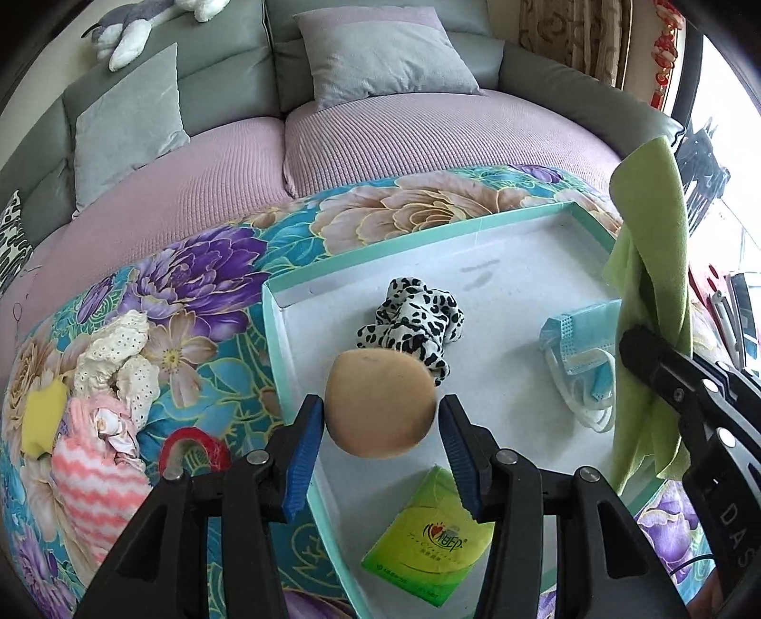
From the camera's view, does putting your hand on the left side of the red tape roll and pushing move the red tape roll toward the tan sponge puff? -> yes
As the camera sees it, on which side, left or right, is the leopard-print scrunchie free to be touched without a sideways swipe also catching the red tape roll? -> right
